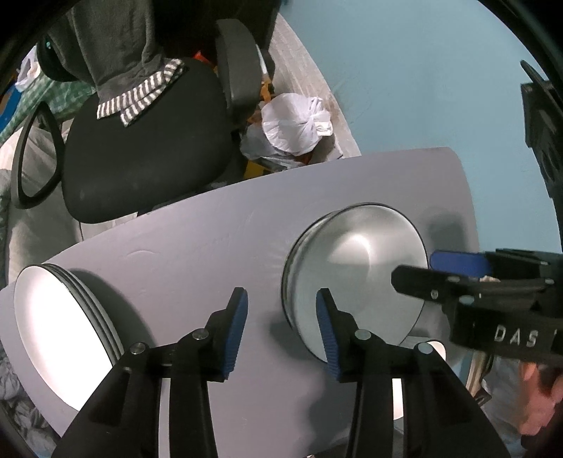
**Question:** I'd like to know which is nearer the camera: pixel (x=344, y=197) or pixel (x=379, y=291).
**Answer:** Pixel (x=379, y=291)

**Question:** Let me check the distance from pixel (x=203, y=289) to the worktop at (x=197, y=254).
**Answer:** Around 31mm

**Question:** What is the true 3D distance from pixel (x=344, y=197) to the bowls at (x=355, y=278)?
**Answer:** Around 81mm

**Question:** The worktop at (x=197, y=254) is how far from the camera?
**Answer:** Around 179mm

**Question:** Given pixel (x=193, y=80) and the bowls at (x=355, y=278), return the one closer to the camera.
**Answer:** The bowls at (x=355, y=278)

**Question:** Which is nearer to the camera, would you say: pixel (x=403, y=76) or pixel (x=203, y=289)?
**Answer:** Pixel (x=203, y=289)

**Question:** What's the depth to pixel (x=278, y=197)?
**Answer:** Around 193mm

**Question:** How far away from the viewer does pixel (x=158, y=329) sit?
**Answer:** Around 169mm

